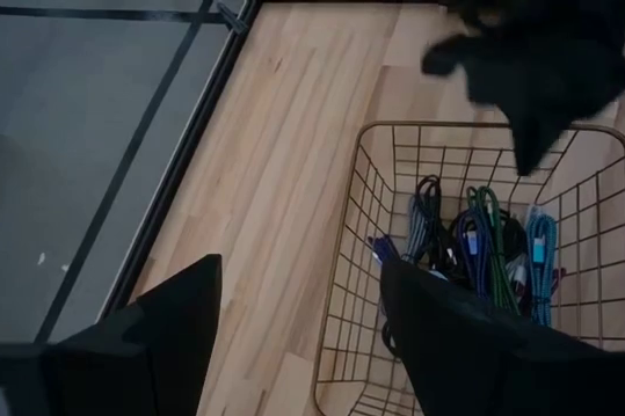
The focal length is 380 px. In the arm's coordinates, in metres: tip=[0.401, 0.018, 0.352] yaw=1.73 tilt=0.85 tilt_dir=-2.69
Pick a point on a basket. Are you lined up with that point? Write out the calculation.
Basket: pixel (579, 184)
Spot straight below the gripper: (384, 362)
Gap right in the image ≈ 0.229 m
Gap up in the image ≈ 0.172 m
Image right, in the arm's axes = (cos(yaw), sin(yaw)) = (cos(1.73), sin(1.73)) = (-0.159, 0.987)
Image up, in the arm's axes = (-sin(yaw), cos(yaw)) = (-0.987, -0.159)
Move = gap right · image right + gap up · image up = 0.229 · (-0.159, 0.987) + 0.172 · (-0.987, -0.159) = (-0.206, 0.199) m
Goal = tip + move = (0.401, 0.018) + (-0.206, 0.199) = (0.195, 0.217) m
Length of the move = √((-0.206)² + 0.199²) = 0.286 m
Lined up (within 0.02 m)? 0.286 ≥ 0.02, so no
